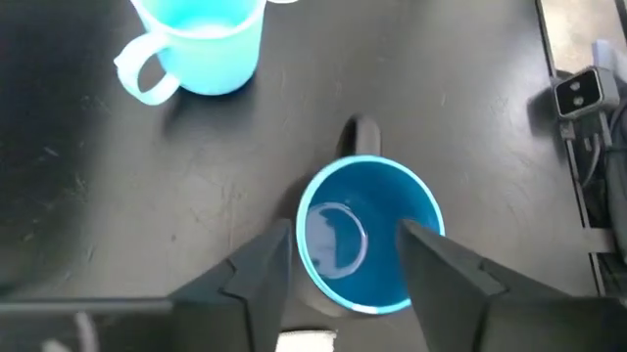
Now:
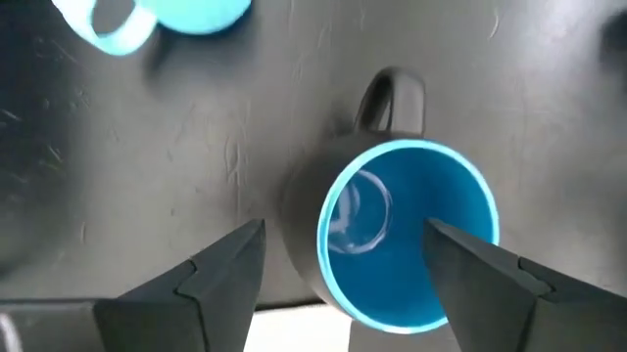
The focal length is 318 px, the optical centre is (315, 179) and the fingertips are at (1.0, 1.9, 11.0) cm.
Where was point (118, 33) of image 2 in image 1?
[150, 91]
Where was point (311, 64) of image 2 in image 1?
[297, 121]
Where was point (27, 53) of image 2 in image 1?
[75, 106]
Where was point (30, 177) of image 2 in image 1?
[55, 203]
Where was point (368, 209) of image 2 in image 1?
[347, 240]
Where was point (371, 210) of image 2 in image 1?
[350, 242]
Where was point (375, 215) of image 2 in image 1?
[354, 245]
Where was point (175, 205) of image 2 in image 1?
[176, 232]
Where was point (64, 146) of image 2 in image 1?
[88, 178]
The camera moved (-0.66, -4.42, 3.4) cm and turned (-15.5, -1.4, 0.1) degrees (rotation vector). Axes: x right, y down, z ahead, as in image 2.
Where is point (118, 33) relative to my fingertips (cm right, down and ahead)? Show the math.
Match in image 1: (150, 91)
Lens distortion: small
Corrected for the turn = (150, 91) rotated by (15.5, 1.4, -0.1) degrees = (140, -10)
Disparity in y = -10 - 33 = -43 px
Pixels from centre = -10 - 179 = -189 px
Depth = (focal length * move down - pixels from centre * move ahead) / disparity = (318 * (-4.42) - (-189) * 3.4) / (-43) = (-1405.56 - (-642.6)) / (-43) = -762.96 / (-43) = 17.7 cm
Right of the camera: about -11.1 cm
Down from the camera: about -8.3 cm
From the fingertips = (right, down, depth) - fingertips = (-11.1, -8.3, 17.7) - (1.0, 1.9, 11.0) = (-12.1, -10.2, 6.7) cm
Between the fingers? no
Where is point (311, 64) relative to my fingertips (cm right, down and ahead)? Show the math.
Match in image 1: (297, 121)
Lens distortion: small
Corrected for the turn = (297, 121) rotated by (15.5, 1.4, -0.1) degrees = (303, 25)
Disparity in y = 25 - 64 = -39 px
Pixels from centre = 25 - 179 = -154 px
Depth = (focal length * move down - pixels from centre * move ahead) / disparity = (318 * (-4.42) - (-154) * 3.4) / (-39) = (-1405.56 - (-523.6)) / (-39) = -881.96 / (-39) = 22.6 cm
Right of the camera = (x - centre x) * depth / focal length = (311 - 315) * 22.6 / 318 = -0.3 cm
Down from the camera = (y - centre y) * depth / focal length = (64 - 179) * 22.6 / 318 = -8.2 cm
From the fingertips = (right, down, depth) - fingertips = (-0.3, -8.2, 22.6) - (1.0, 1.9, 11.0) = (-1.3, -10.1, 11.6) cm
Between the fingers? no
